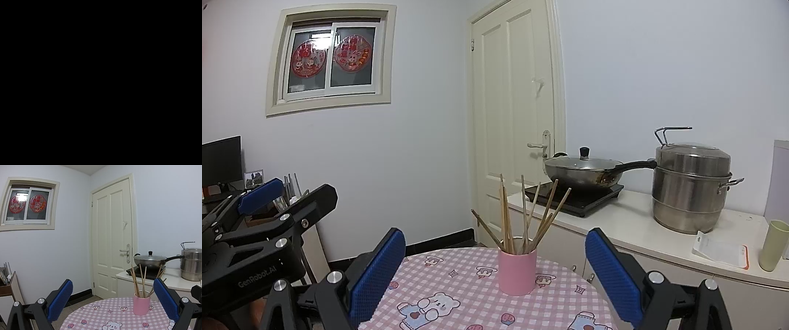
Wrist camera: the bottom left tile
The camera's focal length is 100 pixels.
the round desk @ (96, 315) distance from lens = 0.422 m
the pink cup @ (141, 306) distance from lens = 0.380 m
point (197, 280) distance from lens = 0.457 m
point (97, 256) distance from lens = 1.789 m
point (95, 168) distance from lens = 1.648 m
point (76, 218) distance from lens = 1.763 m
